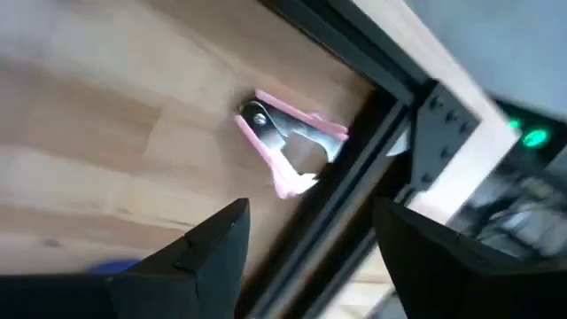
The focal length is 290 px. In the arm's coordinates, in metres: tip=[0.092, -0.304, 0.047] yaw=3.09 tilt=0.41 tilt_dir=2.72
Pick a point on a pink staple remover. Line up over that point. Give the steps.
Pink staple remover: pixel (277, 118)
Going straight down, the gripper lands at: (278, 158)
Gap right in the image ≈ 0.002 m
Gap up in the image ≈ 0.019 m
Image right, in the arm's axes = (cos(yaw), sin(yaw)) = (cos(3.09), sin(3.09)) = (-0.999, 0.052)
Image up, in the arm's axes = (-sin(yaw), cos(yaw)) = (-0.052, -0.999)
Move = gap right · image right + gap up · image up = 0.002 · (-0.999, 0.052) + 0.019 · (-0.052, -0.999) = (-0.003, -0.019) m
Target = tip + move = (0.092, -0.304) + (-0.003, -0.019) = (0.089, -0.323) m
Distance to move = √((-0.003)² + (-0.019)²) = 0.019 m
Lined up already (within 0.02 m)? 0.019 < 0.02, so yes
